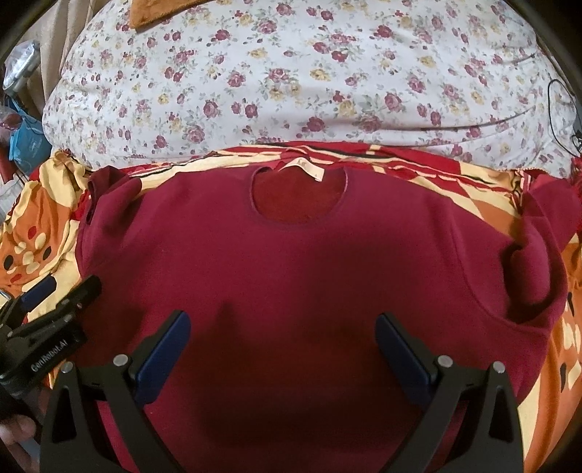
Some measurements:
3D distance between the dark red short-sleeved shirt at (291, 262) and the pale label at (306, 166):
117mm
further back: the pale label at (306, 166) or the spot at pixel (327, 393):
the pale label at (306, 166)
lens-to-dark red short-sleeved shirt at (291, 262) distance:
164mm
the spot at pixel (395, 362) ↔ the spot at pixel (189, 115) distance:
392mm
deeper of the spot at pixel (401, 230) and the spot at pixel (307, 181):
the spot at pixel (307, 181)
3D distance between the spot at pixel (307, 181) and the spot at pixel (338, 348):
163mm
